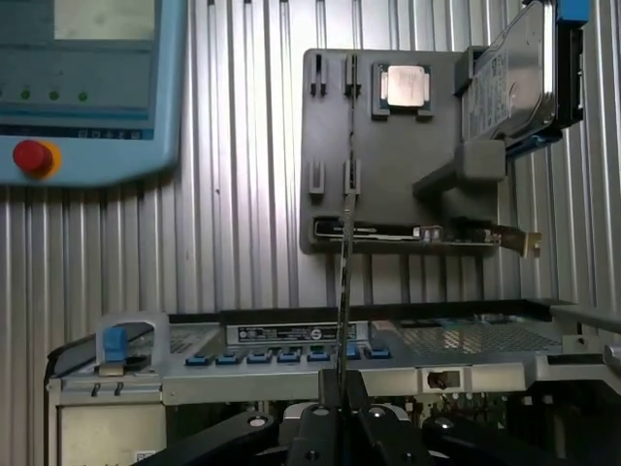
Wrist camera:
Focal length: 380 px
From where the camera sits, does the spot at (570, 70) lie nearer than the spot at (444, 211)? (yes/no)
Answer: yes
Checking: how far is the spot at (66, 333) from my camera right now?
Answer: 39.8cm
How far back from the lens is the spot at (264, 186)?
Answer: 41.0cm
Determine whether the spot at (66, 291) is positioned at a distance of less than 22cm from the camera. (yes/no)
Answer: no
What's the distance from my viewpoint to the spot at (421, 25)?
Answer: 41.5cm
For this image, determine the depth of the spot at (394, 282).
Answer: 40.7cm
